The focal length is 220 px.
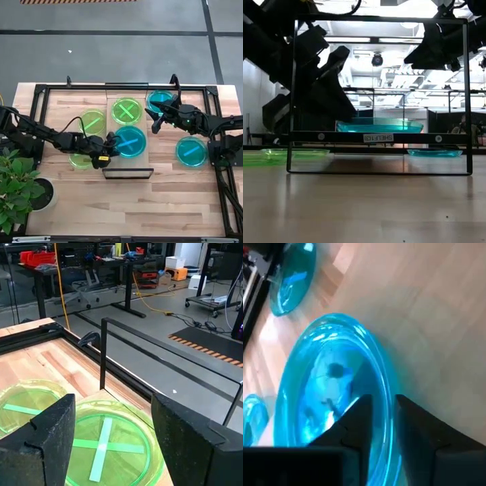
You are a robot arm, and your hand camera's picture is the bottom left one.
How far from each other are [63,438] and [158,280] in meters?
5.14

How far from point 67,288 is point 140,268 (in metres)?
1.94

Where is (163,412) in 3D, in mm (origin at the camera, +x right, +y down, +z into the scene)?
(17, 20, 94)

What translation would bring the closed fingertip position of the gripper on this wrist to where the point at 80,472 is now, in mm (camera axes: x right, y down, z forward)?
(-47, 113, 151)

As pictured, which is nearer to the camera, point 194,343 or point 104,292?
point 194,343

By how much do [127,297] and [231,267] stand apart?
179.9 cm

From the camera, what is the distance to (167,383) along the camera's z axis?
196.8cm

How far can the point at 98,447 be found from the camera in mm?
293

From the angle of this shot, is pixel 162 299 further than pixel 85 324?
Yes

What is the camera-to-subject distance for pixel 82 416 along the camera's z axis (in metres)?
0.34

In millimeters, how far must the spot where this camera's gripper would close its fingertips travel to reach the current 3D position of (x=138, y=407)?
328

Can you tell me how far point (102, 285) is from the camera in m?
3.92

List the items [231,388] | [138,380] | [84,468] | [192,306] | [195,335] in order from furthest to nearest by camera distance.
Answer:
1. [192,306]
2. [195,335]
3. [231,388]
4. [138,380]
5. [84,468]

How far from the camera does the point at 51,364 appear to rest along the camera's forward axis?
0.53 meters

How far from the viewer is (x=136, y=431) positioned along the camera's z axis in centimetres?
32.1

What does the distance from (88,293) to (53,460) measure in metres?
3.74

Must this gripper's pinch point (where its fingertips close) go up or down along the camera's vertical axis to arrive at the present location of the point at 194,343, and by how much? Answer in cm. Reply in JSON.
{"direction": "up", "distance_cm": 25.1}

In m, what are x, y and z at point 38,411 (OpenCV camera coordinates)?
(-0.156, 0.089, 0.400)

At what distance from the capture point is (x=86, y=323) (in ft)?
9.77

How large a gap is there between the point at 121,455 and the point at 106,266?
8.029ft

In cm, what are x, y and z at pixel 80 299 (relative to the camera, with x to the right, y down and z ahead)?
(-67.6, -106.0, 356.0)

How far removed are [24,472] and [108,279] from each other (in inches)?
180.91

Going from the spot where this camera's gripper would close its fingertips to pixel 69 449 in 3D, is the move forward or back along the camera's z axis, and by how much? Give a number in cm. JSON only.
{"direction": "back", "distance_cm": 2.2}

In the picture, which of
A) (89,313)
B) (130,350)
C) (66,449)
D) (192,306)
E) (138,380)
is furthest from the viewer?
(192,306)

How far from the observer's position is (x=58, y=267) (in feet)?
6.69

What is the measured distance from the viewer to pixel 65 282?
3333 mm

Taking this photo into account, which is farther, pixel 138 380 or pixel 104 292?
pixel 104 292
